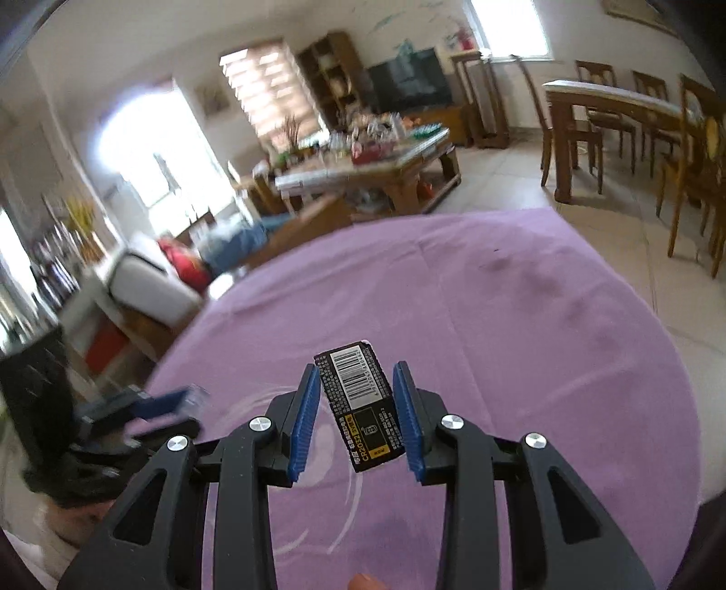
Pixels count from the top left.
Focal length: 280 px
Query: I want to know how far the spot at (536, 125) is from the camera.
[A] 2046 millimeters
[B] 1245 millimeters
[C] 757 millimeters
Result: A
Query: How much distance separates the camera from the spot at (286, 284)?
[A] 234 millimeters
[B] 485 millimeters
[C] 337 millimeters
[D] 163 millimeters
Result: C
Query: does the spot at (426, 89) sit closer to the lens than the spot at (259, 393) does
[A] Yes
[B] No
Result: B
